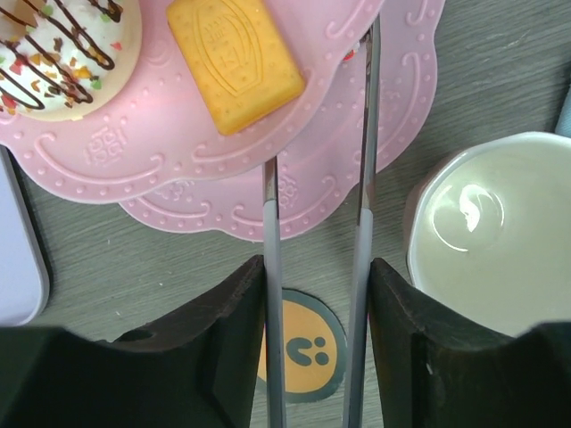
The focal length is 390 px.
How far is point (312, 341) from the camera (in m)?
0.268
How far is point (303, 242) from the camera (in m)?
0.262
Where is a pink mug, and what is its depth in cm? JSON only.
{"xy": [522, 138], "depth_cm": 12.9}
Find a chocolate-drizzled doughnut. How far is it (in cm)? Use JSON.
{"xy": [48, 50], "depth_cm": 12.3}
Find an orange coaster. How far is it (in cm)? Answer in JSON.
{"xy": [302, 343], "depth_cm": 26.9}
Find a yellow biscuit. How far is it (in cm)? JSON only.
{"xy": [235, 62], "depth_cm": 13.1}
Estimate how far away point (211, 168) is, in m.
0.143
